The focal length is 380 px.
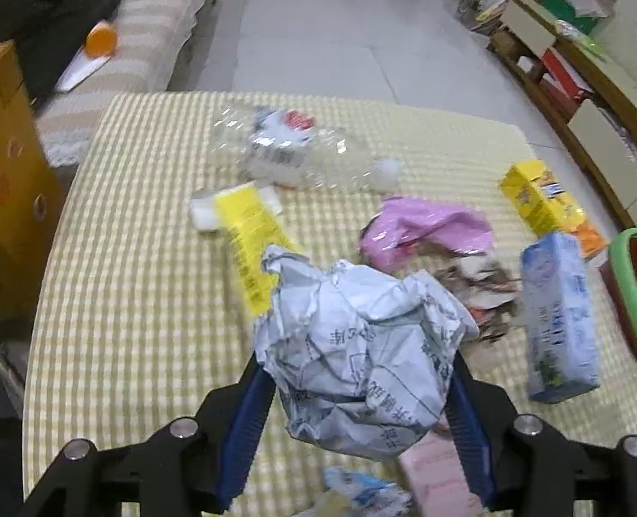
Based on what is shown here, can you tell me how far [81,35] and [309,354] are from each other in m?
0.68

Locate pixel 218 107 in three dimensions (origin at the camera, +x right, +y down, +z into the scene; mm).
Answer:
(-113, -165, 391)

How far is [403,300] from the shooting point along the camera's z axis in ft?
0.33

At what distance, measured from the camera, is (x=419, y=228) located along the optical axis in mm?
275

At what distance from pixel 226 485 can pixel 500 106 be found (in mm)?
1756

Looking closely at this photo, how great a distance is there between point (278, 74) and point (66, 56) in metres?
0.91

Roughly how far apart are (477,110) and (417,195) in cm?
126.7

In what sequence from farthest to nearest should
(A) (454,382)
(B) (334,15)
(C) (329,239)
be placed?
(B) (334,15)
(C) (329,239)
(A) (454,382)

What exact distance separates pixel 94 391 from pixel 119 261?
10.2 cm

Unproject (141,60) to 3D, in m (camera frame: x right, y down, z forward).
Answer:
(-0.311, -0.334, 0.541)

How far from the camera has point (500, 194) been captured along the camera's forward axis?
0.39 m

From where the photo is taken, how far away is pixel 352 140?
326 mm

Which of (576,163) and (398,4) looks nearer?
(576,163)

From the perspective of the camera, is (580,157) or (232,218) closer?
(232,218)

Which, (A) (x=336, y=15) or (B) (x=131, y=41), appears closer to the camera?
(B) (x=131, y=41)

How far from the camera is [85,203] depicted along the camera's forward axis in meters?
0.29

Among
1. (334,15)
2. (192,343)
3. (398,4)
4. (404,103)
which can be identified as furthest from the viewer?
(398,4)

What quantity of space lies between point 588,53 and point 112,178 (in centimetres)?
176.6

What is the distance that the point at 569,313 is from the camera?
25.0cm

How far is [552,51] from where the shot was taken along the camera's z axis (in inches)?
51.82

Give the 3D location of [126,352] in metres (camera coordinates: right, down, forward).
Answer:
(-0.132, 0.063, 0.233)

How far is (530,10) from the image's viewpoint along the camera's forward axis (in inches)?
55.65

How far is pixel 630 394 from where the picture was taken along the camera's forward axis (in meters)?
0.27
